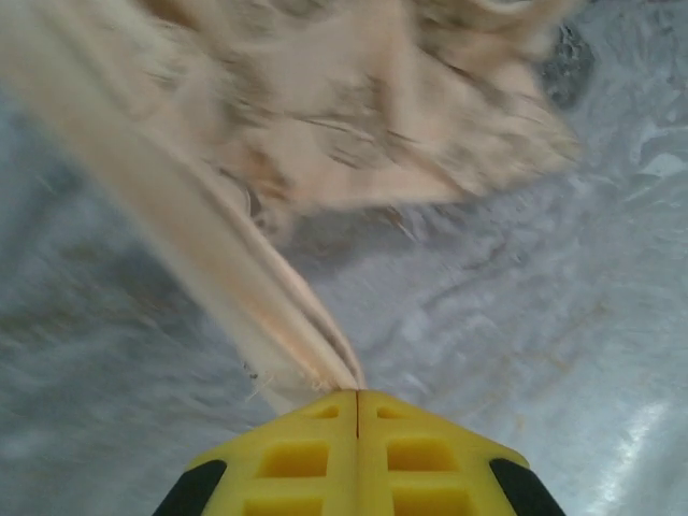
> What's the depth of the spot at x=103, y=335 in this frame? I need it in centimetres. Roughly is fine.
30 centimetres
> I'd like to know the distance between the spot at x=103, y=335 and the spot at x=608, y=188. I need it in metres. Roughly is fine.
0.39 metres
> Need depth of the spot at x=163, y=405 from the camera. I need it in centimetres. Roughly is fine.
28 centimetres
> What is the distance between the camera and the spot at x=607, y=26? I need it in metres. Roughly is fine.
0.38 metres
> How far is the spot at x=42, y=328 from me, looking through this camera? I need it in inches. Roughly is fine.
12 inches
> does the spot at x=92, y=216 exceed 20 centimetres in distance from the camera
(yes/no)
yes
